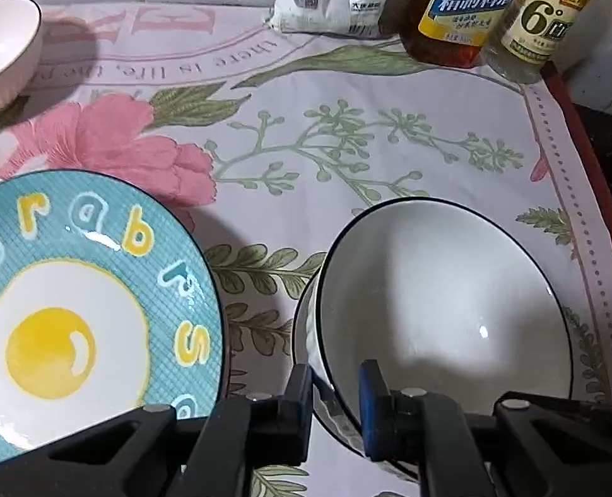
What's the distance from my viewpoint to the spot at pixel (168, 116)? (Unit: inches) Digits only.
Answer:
13.1
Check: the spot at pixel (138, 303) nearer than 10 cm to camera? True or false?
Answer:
false
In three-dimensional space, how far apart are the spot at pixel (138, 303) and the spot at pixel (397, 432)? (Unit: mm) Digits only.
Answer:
184
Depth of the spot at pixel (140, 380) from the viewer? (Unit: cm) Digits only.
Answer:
22.8
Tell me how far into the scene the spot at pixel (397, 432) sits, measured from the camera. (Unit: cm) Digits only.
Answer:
10.2
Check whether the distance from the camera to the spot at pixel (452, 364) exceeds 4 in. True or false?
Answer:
true
